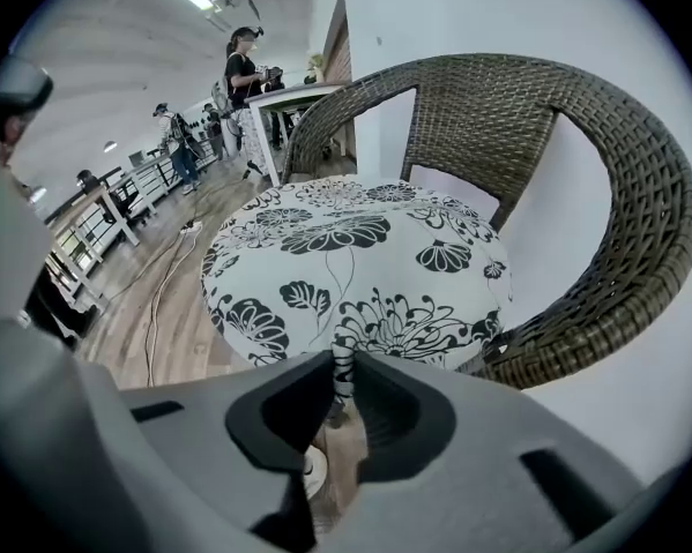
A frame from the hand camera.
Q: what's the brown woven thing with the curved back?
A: it's a wicker armchair.
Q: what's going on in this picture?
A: a gripper is right up against a wicker chair with a floral cushion, in a room with a wood floor where several people are standing around in the background.
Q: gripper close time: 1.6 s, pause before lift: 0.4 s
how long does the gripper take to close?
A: 1.6 s
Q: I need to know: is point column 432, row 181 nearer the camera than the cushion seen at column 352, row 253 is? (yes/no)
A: No
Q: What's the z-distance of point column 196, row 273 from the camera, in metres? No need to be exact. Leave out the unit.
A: 0.79
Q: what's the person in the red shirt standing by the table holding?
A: the person standing by the table is actually wearing a black shirt, and they're holding something small in their hands.
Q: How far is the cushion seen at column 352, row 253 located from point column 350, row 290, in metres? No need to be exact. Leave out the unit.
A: 0.03
